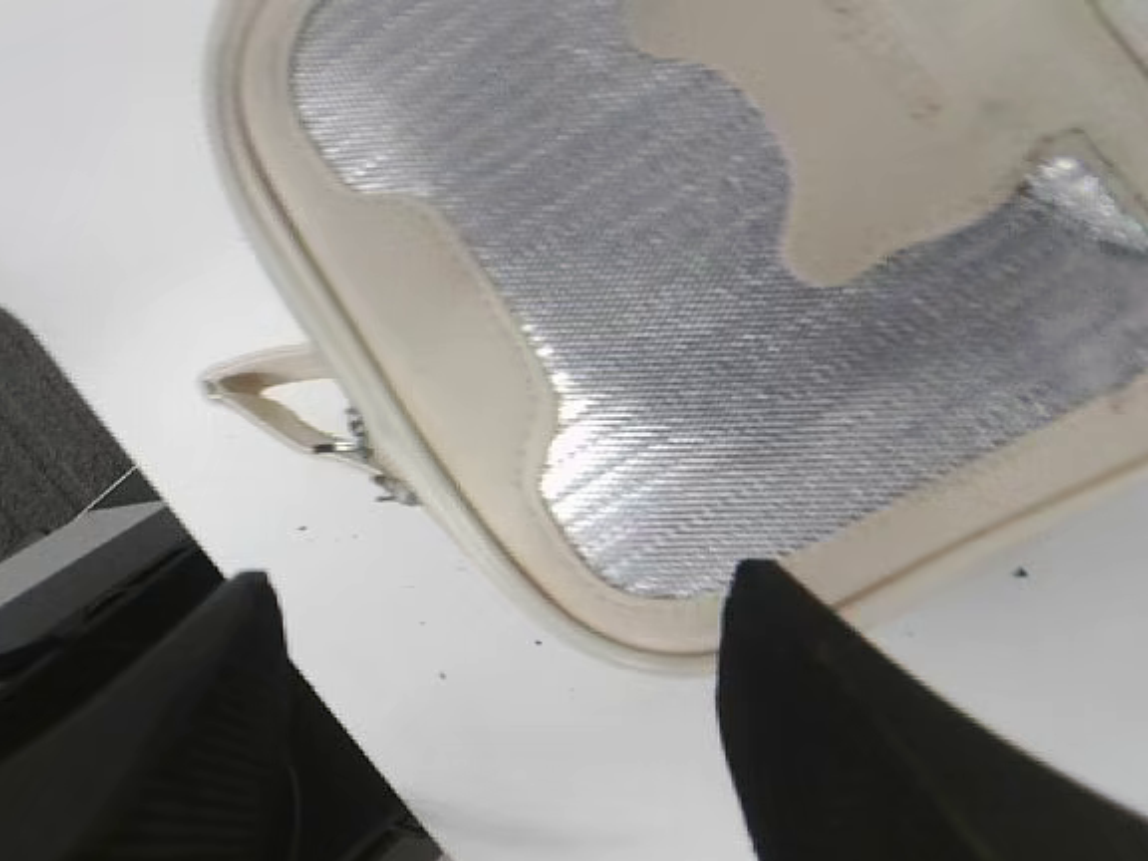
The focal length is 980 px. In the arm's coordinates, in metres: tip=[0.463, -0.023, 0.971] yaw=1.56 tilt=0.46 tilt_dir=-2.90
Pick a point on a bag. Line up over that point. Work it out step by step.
Bag: at (676, 289)
Where the gripper would land: (542, 579)
Gap right in the image ≈ 0.025 m
Gap up in the image ≈ 0.056 m
Image right, in the arm's axes = (cos(yaw), sin(yaw)) = (cos(1.56), sin(1.56)) = (0.011, 1.000)
Image up, in the arm's axes = (-sin(yaw), cos(yaw)) = (-1.000, 0.011)
Move = gap right × image right + gap up × image up = 0.025 × (0.011, 1.000) + 0.056 × (-1.000, 0.011) = (-0.056, 0.026) m
New position = tip + move = (0.463, -0.023) + (-0.056, 0.026) = (0.407, 0.003) m
Length of the move = √((-0.056)² + 0.026²) = 0.062 m
Lined up to begin with (within 0.02 m)? 0.062 ≥ 0.02, so no
